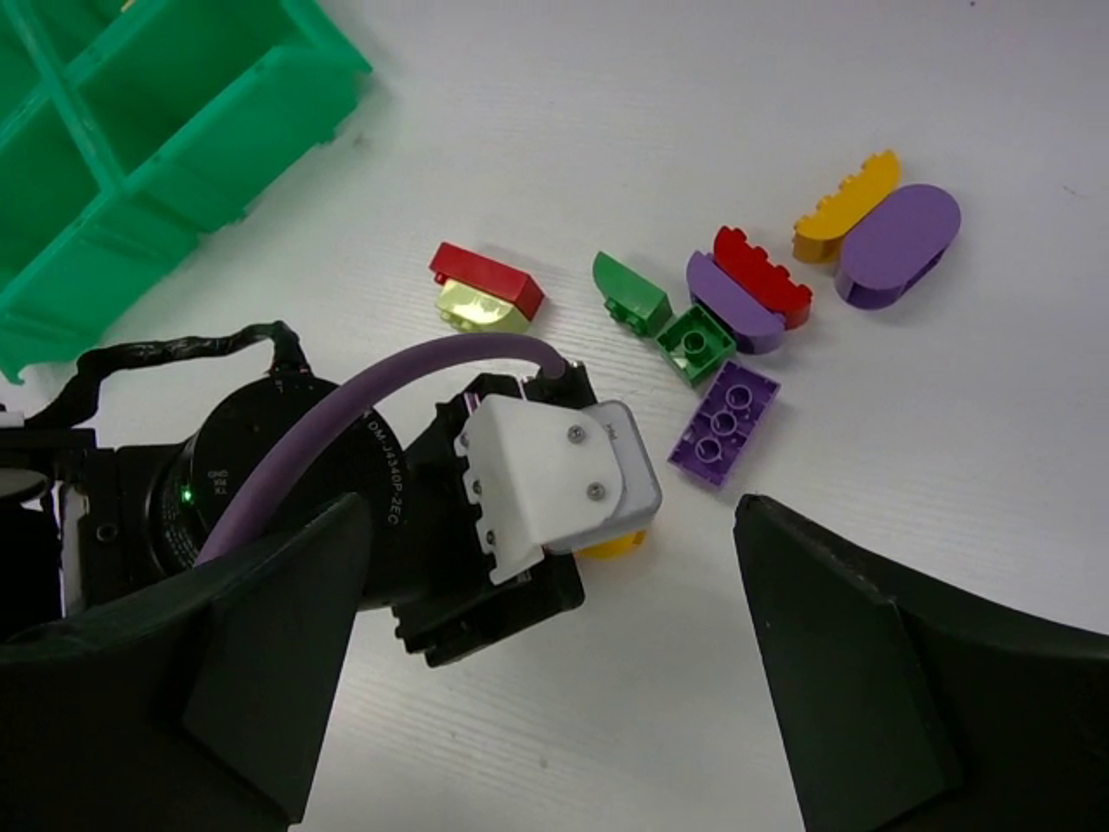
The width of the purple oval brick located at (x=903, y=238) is 0.042 meters.
